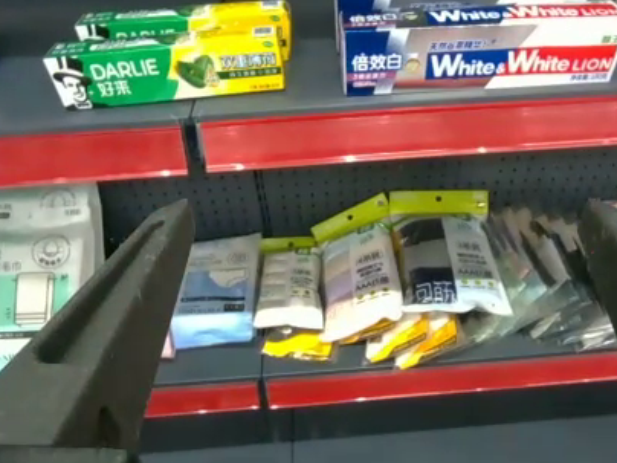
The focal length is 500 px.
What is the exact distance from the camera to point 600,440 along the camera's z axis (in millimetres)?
933

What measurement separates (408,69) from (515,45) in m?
0.086

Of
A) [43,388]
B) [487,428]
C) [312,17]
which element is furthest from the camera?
[487,428]

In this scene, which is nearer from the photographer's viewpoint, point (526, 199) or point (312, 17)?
point (312, 17)

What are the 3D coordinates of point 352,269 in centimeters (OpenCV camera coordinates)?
(6.3, 5.8, 75.3)

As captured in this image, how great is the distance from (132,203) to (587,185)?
755mm

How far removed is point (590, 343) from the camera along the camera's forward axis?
0.668 metres

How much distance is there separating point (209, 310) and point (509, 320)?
0.420m

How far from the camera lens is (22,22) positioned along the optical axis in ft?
1.984

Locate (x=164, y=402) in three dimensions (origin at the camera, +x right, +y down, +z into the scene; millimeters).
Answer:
(-202, 239, 717)

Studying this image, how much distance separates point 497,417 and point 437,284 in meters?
0.487

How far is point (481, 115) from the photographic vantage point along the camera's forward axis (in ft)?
1.336

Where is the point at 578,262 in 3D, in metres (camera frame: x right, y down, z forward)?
(0.405, 0.047, 0.740)

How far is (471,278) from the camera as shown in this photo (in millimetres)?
669

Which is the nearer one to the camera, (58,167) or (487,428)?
(58,167)

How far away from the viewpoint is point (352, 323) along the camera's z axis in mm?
697

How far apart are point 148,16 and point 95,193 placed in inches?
15.64

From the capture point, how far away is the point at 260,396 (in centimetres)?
71.5

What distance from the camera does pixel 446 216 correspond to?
2.546 ft

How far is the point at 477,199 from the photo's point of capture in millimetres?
790

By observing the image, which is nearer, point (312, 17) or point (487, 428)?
point (312, 17)

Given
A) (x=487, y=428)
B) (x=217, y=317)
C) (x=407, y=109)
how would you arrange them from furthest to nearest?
(x=487, y=428)
(x=217, y=317)
(x=407, y=109)

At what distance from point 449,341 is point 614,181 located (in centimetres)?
43.6
